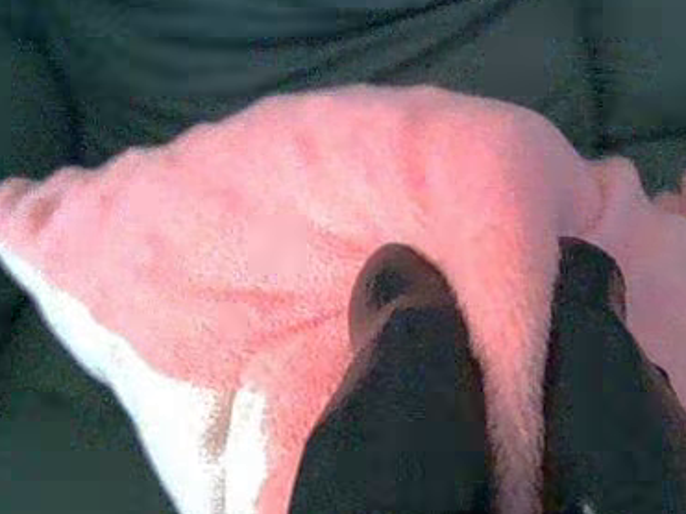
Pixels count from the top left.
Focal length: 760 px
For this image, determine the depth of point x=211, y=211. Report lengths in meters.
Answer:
0.14 m
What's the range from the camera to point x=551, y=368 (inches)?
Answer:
3 in
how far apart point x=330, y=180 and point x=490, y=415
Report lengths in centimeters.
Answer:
7 cm
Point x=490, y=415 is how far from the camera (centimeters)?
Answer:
7 cm
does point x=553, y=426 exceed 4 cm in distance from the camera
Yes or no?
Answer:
yes
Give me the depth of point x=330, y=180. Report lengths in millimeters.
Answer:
127 mm
